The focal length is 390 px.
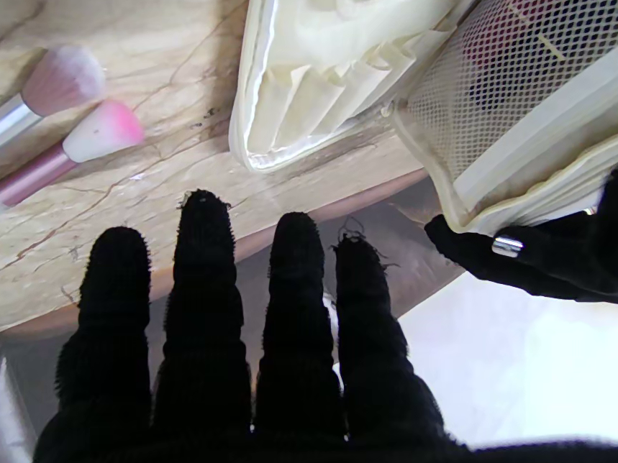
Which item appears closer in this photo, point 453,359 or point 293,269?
point 293,269

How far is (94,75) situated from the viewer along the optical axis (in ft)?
0.420

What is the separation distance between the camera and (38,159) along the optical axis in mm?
161

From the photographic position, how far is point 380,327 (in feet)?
0.354

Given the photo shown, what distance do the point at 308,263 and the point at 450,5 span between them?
184mm

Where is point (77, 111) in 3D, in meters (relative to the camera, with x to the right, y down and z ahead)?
(-0.094, -0.049, 0.150)

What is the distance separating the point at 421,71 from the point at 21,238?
10.89 inches

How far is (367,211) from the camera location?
2.406ft

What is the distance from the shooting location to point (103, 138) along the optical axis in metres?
0.157

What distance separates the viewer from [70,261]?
308 millimetres

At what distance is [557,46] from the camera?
18.7 cm

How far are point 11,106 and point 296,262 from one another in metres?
0.112

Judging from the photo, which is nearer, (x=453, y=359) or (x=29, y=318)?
(x=29, y=318)

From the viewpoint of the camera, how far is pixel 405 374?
0.335ft

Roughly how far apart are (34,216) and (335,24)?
0.640 feet

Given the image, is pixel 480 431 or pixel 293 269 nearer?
pixel 293 269

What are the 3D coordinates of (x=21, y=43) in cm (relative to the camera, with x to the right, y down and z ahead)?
(-8.8, -5.8, 11.2)

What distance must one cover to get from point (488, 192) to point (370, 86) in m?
0.093

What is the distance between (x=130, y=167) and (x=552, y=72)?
21.9cm

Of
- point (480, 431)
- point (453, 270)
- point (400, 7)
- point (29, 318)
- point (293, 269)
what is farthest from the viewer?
point (453, 270)

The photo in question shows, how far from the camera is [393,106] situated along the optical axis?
29.3 centimetres

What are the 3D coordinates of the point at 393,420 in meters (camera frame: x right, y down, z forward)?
(0.019, 0.044, 0.094)

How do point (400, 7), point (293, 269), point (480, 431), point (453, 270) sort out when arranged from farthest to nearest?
1. point (453, 270)
2. point (480, 431)
3. point (400, 7)
4. point (293, 269)
